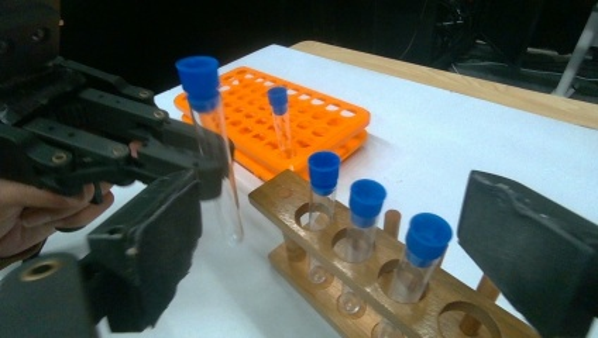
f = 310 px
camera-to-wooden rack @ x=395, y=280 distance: 14.2 cm
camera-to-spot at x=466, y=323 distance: 17.9 cm
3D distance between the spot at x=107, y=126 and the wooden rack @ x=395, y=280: 17.4 cm
